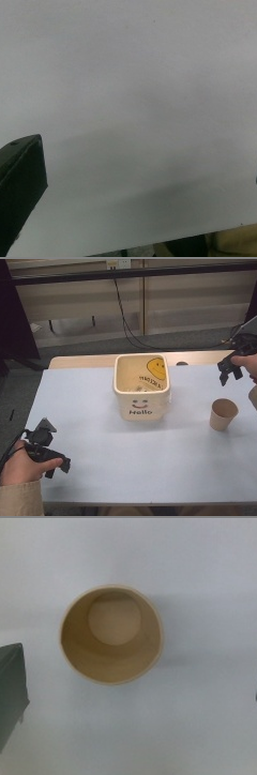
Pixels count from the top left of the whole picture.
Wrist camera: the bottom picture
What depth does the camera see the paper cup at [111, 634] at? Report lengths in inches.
10.6 inches
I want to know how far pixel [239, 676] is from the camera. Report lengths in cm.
28.9 centimeters
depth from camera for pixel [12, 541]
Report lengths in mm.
248 millimeters
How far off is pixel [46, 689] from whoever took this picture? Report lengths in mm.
290 millimeters
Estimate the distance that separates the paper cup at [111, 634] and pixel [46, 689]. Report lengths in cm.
9.4 centimeters
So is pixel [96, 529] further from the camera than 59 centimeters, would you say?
no
